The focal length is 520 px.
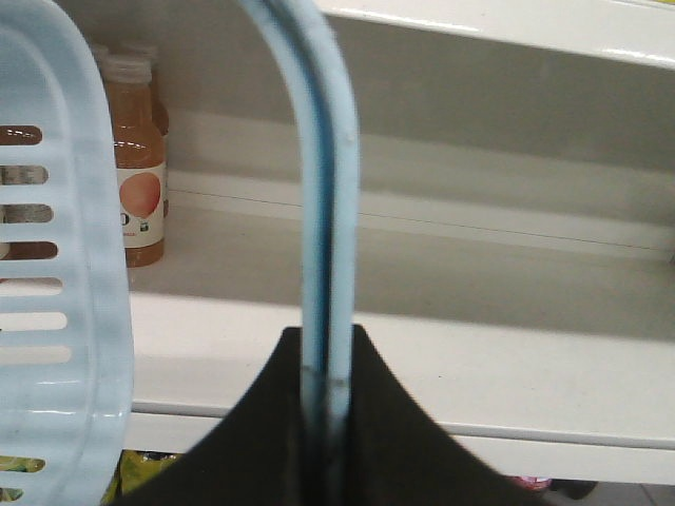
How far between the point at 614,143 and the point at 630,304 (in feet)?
0.656

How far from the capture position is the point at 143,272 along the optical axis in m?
0.490

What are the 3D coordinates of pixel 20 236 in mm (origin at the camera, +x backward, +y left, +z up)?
(-217, 127, -2)

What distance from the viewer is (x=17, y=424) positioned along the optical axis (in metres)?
0.233

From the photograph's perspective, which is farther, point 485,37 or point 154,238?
point 154,238

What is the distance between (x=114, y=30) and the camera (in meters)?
0.542

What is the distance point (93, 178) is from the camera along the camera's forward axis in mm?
236

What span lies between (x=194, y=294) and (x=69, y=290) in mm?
244

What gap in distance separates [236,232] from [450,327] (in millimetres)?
253

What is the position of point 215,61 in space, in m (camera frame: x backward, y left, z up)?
(-0.557, 0.118, 0.181)

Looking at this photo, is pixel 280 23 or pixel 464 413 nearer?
pixel 280 23

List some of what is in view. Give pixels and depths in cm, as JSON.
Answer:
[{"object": "basket", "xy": [58, 265], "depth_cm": 22.4}, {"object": "orange drink bottle", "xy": [135, 158], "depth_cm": 47.9}]

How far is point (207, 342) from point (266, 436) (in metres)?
0.352

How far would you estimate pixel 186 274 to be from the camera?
1.619ft

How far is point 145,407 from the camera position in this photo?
353mm

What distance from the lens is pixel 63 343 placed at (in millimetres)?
231

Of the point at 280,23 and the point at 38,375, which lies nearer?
the point at 280,23

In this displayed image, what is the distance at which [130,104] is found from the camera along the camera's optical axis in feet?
1.493
